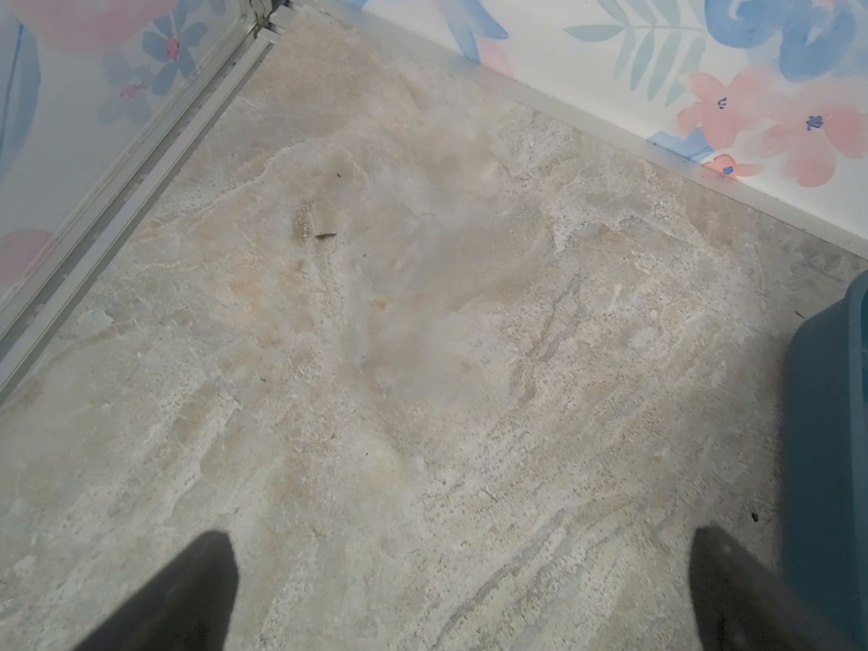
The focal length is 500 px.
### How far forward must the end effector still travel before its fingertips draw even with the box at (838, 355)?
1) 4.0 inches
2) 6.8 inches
2

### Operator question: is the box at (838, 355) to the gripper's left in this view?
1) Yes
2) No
2

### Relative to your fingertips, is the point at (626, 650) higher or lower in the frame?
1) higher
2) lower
2

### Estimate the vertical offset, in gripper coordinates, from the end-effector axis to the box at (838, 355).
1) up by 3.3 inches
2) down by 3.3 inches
2

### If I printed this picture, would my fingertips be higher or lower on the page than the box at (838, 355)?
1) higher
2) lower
2

